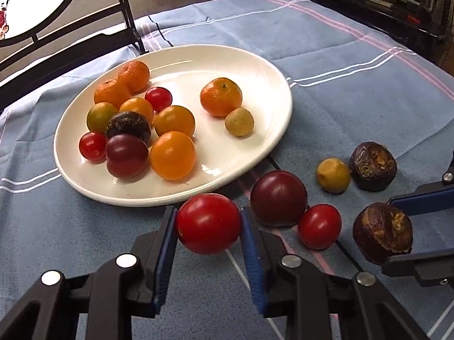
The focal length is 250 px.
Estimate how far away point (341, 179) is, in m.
0.173
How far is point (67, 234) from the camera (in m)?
0.190
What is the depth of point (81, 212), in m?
0.204
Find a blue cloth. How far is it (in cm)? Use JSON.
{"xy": [353, 79], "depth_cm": 29.0}
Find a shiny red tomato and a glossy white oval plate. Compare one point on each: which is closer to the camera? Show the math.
Shiny red tomato: at (209, 223), depth: about 10.3 cm
Glossy white oval plate: at (251, 96), depth: about 27.4 cm
Compare the depths: 10.3 < 27.4
Closer: shiny red tomato
